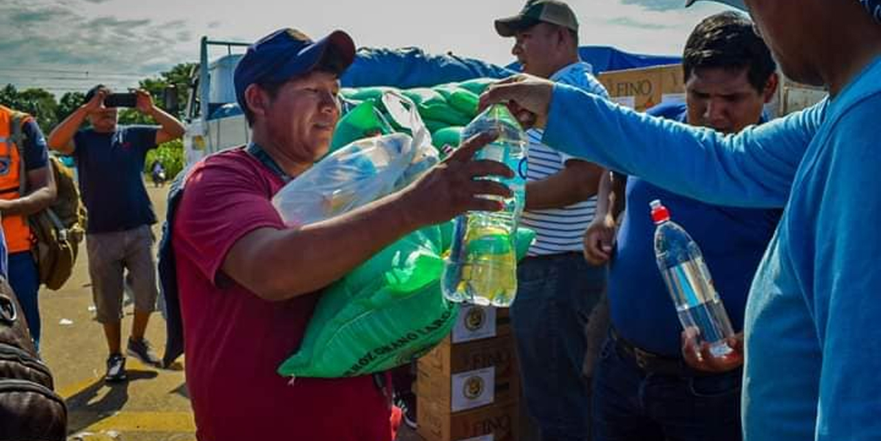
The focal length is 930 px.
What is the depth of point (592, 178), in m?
2.474
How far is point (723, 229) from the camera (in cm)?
189.4
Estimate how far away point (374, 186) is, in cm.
152.3
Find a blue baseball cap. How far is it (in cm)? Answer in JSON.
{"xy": [288, 57], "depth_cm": 166.1}
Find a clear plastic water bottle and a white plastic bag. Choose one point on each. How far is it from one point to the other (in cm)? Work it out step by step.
Clear plastic water bottle: at (489, 229), depth ~ 176.0 cm
White plastic bag: at (361, 169), depth ~ 153.5 cm
Gap across the image ~ 24.6 cm
Depth gap = 176.0 - 153.5 = 22.5 cm
Distance = sqrt(gap across the image**2 + depth gap**2) = sqrt(24.6**2 + 22.5**2) = 33.3 cm
